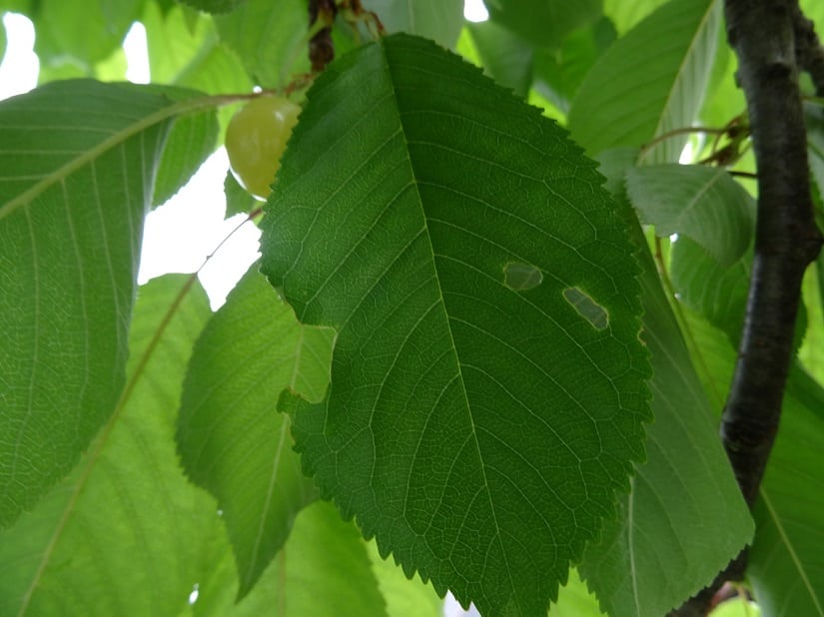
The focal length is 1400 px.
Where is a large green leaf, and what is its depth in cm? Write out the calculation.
Location: (250, 418)
Edge pixels: (241, 595), (256, 266)
Apparent size = sqrt((256 - 241)^2 + (595 - 266)^2) = 329 px
Physical size ≈ 6.8 cm
Distance from the camera = focal length * physical size / apparent size = 1400 * 6.8 / 329 = 28.9 cm
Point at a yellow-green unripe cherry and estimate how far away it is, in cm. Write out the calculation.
Location: (260, 141)
Edge pixels: (246, 189), (273, 97)
Apparent size = sqrt((273 - 246)^2 + (189 - 97)^2) = 96 px
Physical size ≈ 1.9 cm
Distance from the camera = focal length * physical size / apparent size = 1400 * 1.9 / 96 = 27.7 cm
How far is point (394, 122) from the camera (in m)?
0.22
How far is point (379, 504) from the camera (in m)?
0.21
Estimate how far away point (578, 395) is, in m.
0.21
